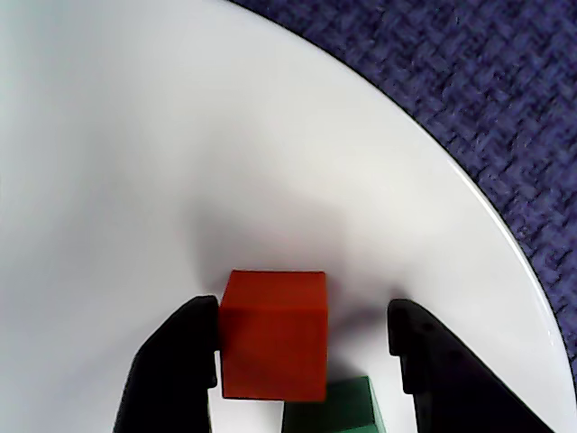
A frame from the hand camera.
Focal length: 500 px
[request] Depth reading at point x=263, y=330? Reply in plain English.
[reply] It's 94 millimetres away.
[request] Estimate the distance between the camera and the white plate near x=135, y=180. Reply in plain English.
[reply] Somewhere near 106 millimetres.
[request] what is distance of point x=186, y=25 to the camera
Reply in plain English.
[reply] 99 millimetres, roughly.
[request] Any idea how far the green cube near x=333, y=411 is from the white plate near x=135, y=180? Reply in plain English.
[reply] Around 68 millimetres.
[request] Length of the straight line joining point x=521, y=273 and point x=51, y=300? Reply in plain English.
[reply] Around 119 millimetres.
